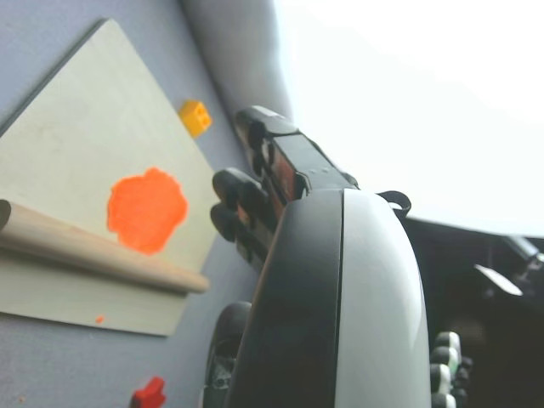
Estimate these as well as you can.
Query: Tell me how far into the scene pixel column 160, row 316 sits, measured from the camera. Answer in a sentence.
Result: In camera coordinates, pixel column 160, row 316 has a depth of 338mm.
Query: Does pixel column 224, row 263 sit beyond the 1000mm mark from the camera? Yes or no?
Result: no
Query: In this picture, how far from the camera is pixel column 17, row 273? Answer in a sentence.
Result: Judging by eye, pixel column 17, row 273 is 184mm from the camera.
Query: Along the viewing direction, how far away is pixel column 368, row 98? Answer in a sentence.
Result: From the viewpoint of this photo, pixel column 368, row 98 is 339mm away.
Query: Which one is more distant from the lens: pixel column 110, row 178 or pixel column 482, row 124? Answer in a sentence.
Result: Of pixel column 110, row 178 and pixel column 482, row 124, the one with the larger depth is pixel column 482, row 124.
